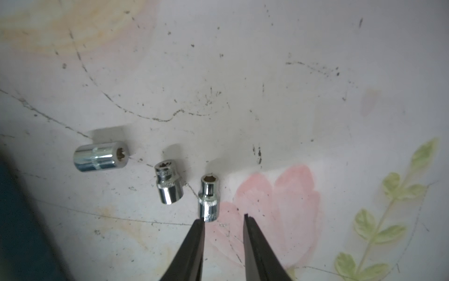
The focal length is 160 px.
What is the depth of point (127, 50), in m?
0.102
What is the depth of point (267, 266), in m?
0.060
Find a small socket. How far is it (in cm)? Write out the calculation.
Position in the image: (170, 191)
Edges: (157, 185), (180, 178)
Apparent span = sqrt((180 - 157)**2 + (185 - 178)**2) = 24 px
Physical span ~ 1.6 cm
Depth = focal length * physical span / apparent span = 160 * 1.6 / 24 = 10.7 cm
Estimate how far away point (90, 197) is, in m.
0.126
